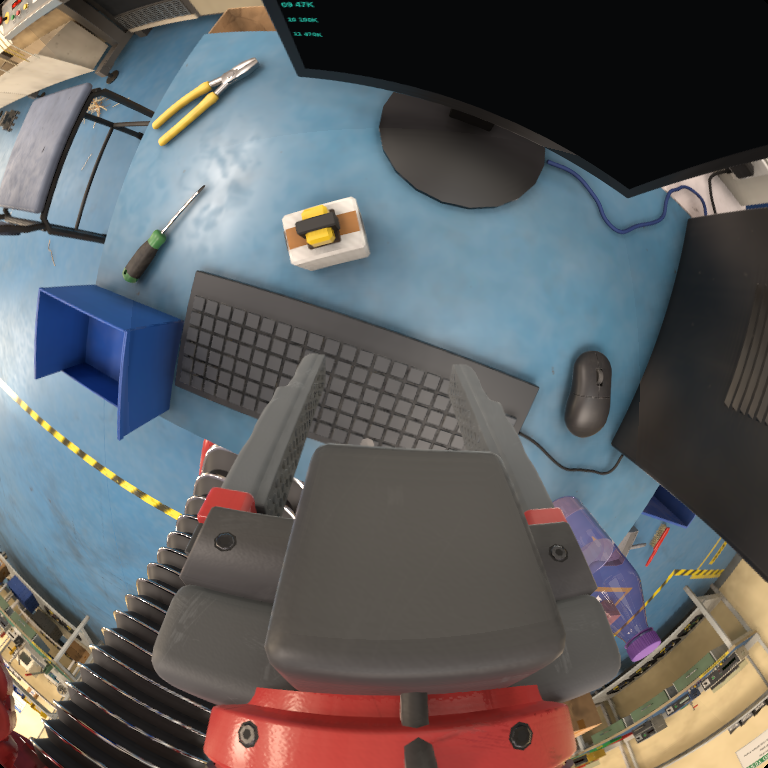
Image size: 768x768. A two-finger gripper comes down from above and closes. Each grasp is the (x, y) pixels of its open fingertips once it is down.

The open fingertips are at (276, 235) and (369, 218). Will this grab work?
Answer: Yes

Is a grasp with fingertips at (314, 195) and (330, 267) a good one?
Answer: Yes

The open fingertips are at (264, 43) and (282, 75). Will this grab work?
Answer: No

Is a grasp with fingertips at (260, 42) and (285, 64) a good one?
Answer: No

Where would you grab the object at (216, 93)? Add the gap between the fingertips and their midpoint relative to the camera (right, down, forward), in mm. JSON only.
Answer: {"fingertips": [[200, 81], [231, 99]], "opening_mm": 82, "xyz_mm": [-227, -396, 267]}

